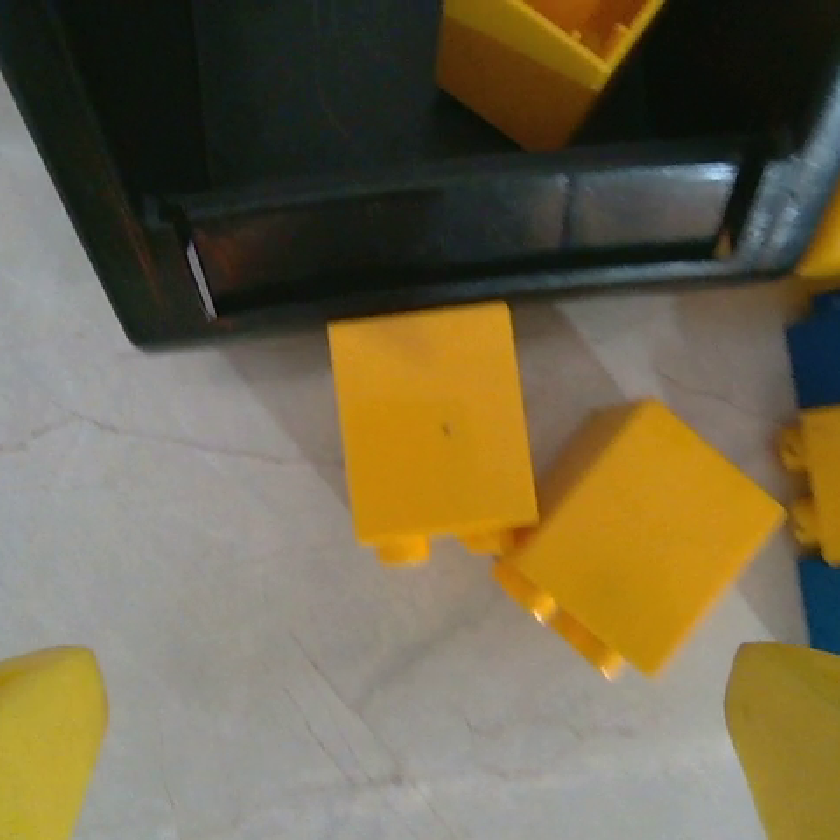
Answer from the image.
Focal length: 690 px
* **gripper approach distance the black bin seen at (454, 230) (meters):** 0.048
